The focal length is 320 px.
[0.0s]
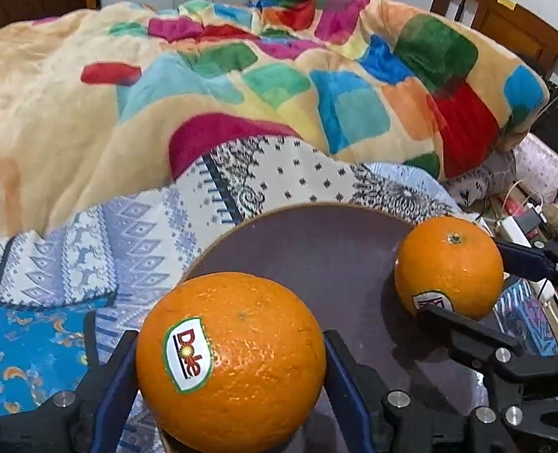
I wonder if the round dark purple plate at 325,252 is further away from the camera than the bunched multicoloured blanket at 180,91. no
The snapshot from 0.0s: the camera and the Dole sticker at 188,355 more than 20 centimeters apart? no
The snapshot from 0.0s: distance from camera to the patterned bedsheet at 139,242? about 24.2 centimeters
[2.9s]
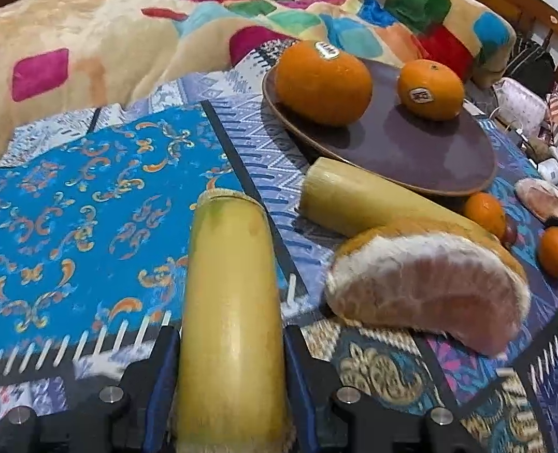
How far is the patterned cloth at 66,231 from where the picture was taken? about 14.8 centimeters
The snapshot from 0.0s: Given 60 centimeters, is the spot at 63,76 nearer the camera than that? yes
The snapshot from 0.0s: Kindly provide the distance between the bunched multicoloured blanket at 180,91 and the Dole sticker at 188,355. about 27.7 centimeters
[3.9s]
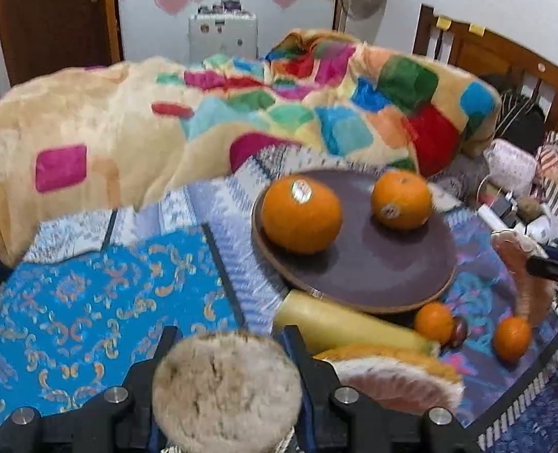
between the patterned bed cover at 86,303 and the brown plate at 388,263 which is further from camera the brown plate
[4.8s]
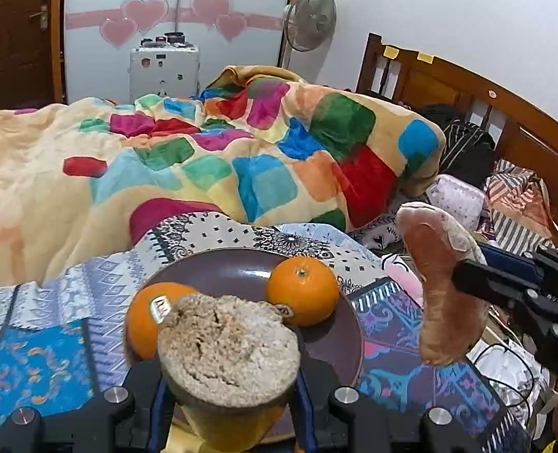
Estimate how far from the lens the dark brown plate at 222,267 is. about 30.3 centimeters
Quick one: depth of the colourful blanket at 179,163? about 56.4 centimeters
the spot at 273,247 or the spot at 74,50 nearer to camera the spot at 273,247
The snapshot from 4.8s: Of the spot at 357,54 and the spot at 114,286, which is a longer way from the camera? the spot at 357,54
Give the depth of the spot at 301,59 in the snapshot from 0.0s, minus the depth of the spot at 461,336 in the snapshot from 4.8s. 27.6 centimeters
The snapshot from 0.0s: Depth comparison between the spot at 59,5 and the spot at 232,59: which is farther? the spot at 59,5
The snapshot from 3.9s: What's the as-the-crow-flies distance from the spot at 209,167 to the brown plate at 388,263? about 27.4 centimeters
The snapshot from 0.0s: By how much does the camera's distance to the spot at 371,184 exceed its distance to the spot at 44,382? about 14.6 centimeters
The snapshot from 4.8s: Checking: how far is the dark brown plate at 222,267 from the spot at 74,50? about 182.3 centimeters
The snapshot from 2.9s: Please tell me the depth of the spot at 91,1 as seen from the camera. about 49.9 centimeters
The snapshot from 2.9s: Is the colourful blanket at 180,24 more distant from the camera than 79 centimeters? no
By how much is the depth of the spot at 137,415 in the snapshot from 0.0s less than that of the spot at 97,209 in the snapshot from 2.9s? 4.1 centimeters
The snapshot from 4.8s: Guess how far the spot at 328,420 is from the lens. about 7.0 centimeters
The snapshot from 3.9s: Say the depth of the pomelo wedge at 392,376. about 15.3 centimeters
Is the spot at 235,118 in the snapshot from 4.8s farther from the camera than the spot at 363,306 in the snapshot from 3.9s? yes
